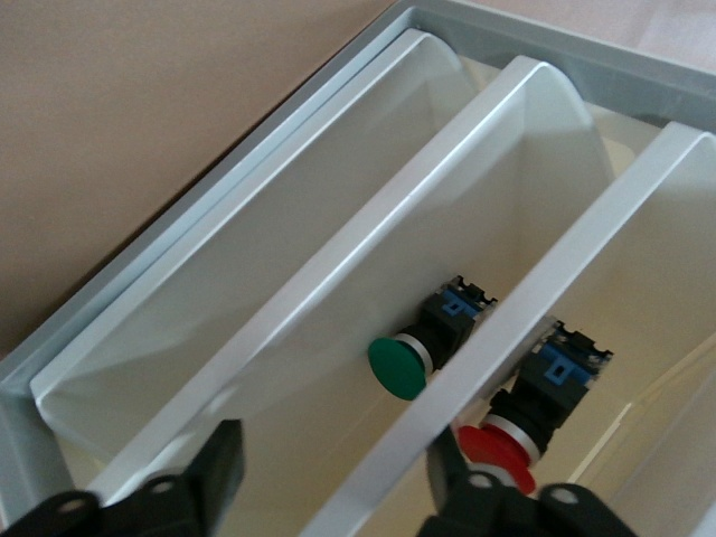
So in this frame, is the gripper off to the right or the left of the green-capped button located at (399,367)?
Left
If you start at the green-capped button located at (399,367) and move toward the red cap located at (500,449) in the picture, do you go down or up?
Down
Which way should the gripper move sideways to get away from the red cap located at (500,449), left or right?
Left
